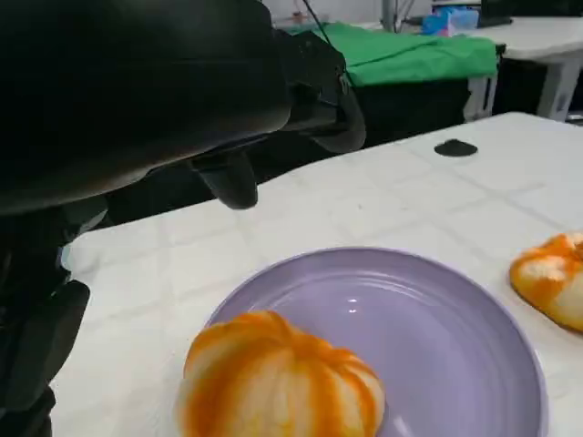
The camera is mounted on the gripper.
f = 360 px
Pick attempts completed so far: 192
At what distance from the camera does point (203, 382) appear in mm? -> 167 mm from the camera.
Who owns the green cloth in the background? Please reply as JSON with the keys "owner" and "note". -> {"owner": null, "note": "The photo can't show who owns the green cloth."}
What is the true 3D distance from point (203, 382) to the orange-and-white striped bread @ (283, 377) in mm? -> Around 38 mm, point to point.
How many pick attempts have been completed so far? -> 192 pick attempts
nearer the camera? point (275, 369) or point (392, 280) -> Point (275, 369), I think.
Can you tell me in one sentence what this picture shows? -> A dark robotic gripper is held over a white table with a purple plate and orange-and-white bun-like items, with a green cloth on another surface in the background.
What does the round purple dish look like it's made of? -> It looks like it's made of smooth, slightly shiny plastic.
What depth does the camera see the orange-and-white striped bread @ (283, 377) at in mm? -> Estimated at 165 mm.
